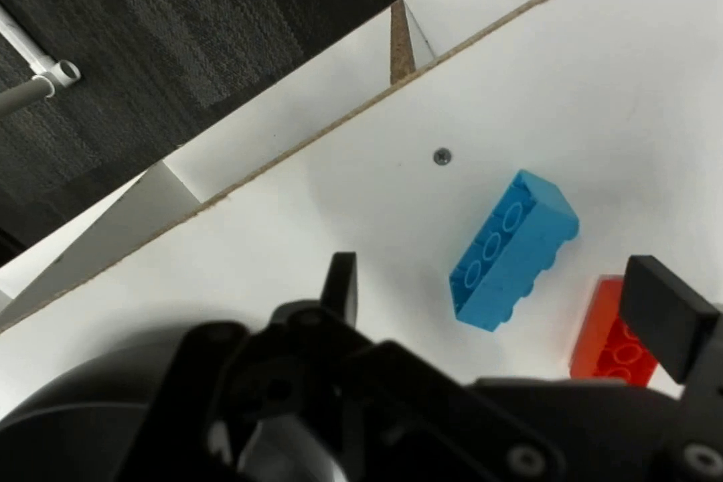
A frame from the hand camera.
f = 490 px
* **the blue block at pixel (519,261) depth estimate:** 0.198 meters
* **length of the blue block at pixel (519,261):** 0.070 meters
